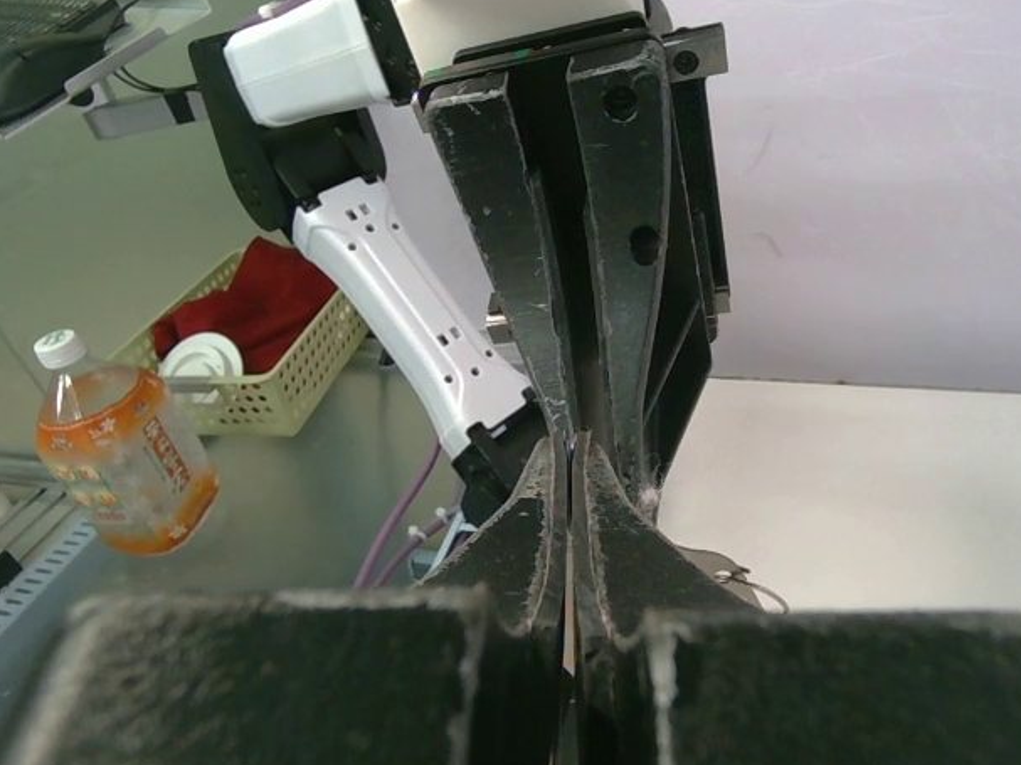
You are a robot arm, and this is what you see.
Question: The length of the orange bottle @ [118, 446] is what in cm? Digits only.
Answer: 19.7

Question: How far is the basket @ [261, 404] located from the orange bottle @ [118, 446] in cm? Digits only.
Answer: 16.4

